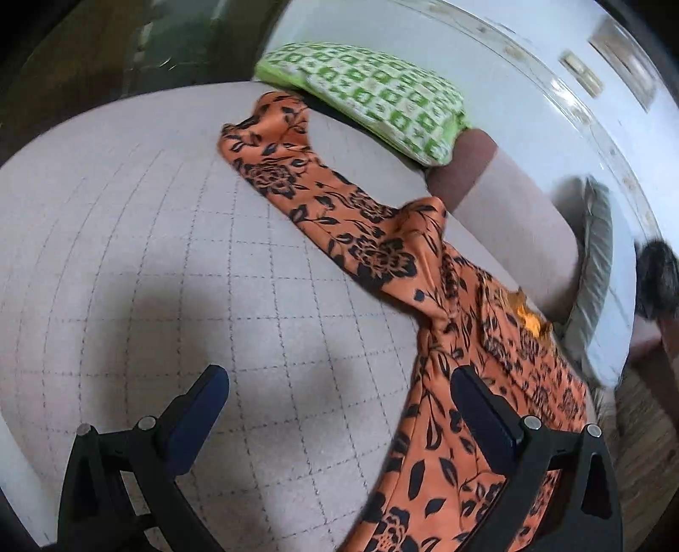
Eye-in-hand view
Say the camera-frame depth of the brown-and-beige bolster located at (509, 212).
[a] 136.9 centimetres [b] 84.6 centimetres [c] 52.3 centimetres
[c] 52.3 centimetres
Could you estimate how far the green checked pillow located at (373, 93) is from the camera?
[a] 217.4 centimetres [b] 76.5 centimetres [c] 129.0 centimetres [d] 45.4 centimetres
[d] 45.4 centimetres
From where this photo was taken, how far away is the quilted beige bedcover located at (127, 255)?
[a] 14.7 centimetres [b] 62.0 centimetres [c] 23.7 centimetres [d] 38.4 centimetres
[a] 14.7 centimetres
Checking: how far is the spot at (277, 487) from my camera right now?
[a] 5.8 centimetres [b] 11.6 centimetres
[b] 11.6 centimetres
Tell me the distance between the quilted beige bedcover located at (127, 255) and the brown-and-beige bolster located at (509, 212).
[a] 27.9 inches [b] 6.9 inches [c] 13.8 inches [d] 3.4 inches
[a] 27.9 inches
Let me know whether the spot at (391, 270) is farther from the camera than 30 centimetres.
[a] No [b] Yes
[a] No
